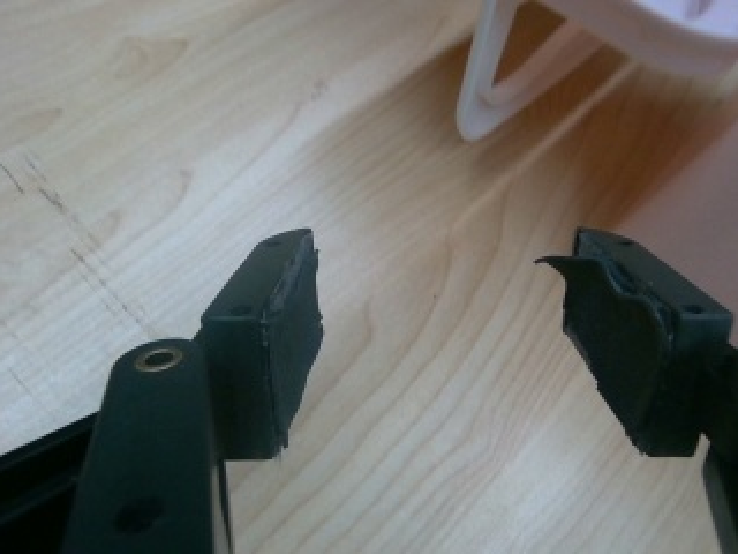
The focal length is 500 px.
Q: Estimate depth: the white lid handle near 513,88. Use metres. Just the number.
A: 0.273
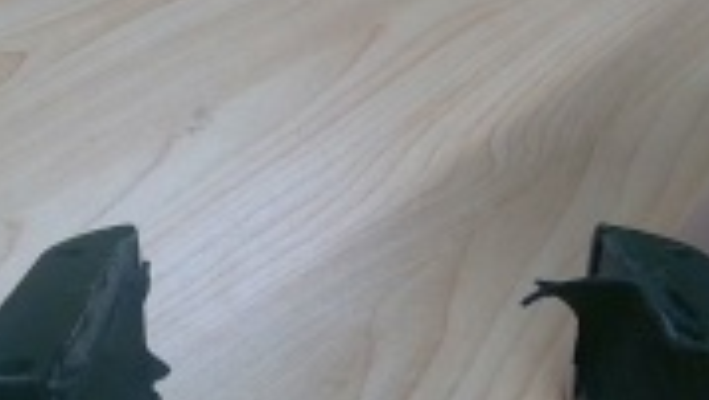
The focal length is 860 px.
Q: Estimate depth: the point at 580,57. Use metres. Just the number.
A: 0.396
